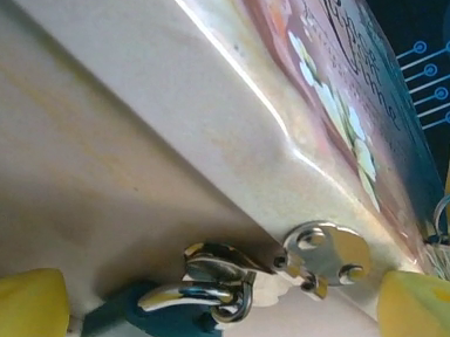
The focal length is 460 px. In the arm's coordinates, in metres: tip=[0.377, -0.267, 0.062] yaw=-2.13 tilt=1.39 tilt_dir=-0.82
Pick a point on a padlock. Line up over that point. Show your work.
Padlock: at (148, 336)
Spot straight below the gripper: (221, 294)
Gap right in the image ~ 0.000 m
Gap up in the image ~ -0.004 m
Image right, in the arm's axes = (cos(yaw), sin(yaw)) = (cos(-2.13), sin(-2.13)) = (-0.531, -0.848)
Image up, in the arm's axes = (-sin(yaw), cos(yaw)) = (0.848, -0.531)
Move = gap right * image right + gap up * image up = 0.000 * (-0.531, -0.848) + (-0.004) * (0.848, -0.531) = (-0.003, 0.002) m
Goal = tip + move = (0.377, -0.267) + (-0.003, 0.002) = (0.374, -0.265) m
Distance to move = sqrt((-0.003)**2 + 0.002**2) = 0.004 m
Already lined up (within 0.02 m)? 0.004 < 0.02, so yes
